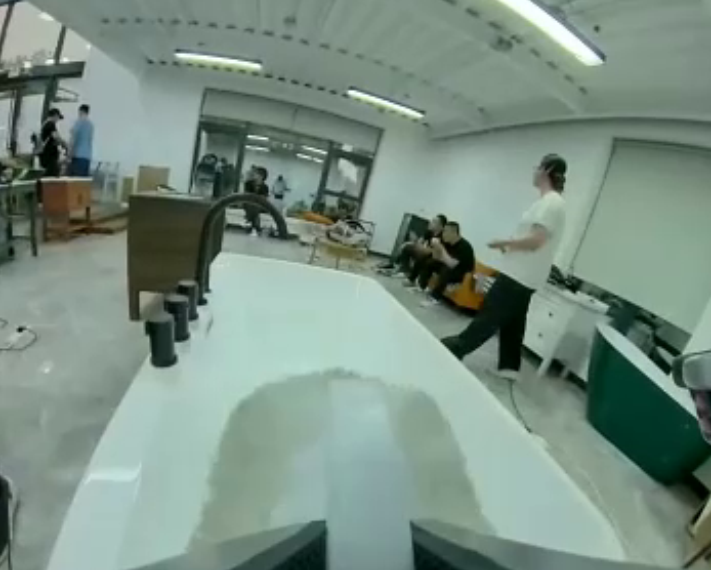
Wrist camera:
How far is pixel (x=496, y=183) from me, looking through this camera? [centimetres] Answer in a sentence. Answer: The distance from the camera to pixel (x=496, y=183) is 421.0 centimetres.
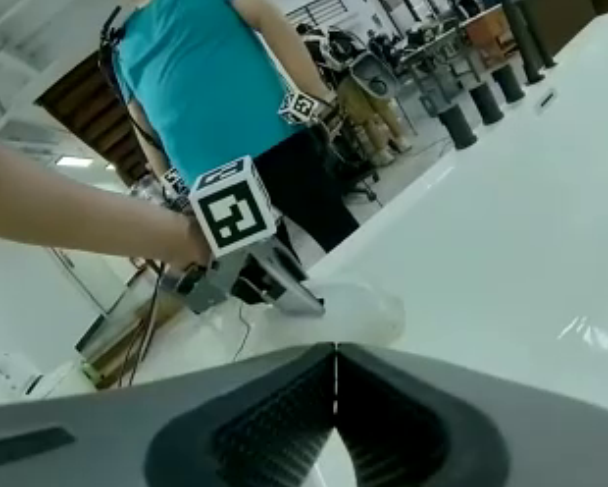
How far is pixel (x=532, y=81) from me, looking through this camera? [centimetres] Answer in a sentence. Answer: The distance from the camera to pixel (x=532, y=81) is 49.0 centimetres.
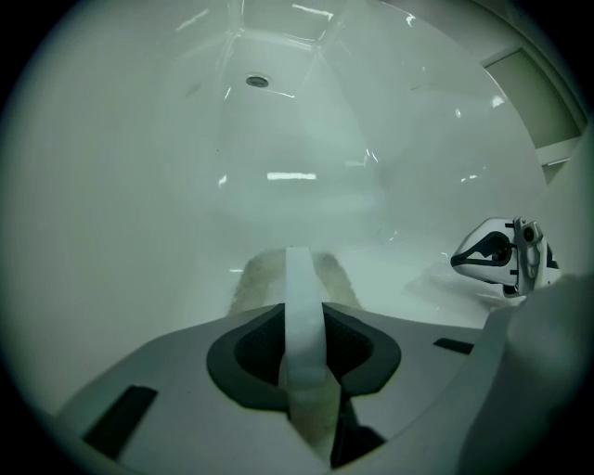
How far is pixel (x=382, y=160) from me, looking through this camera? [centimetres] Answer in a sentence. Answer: The distance from the camera to pixel (x=382, y=160) is 37.0 centimetres.
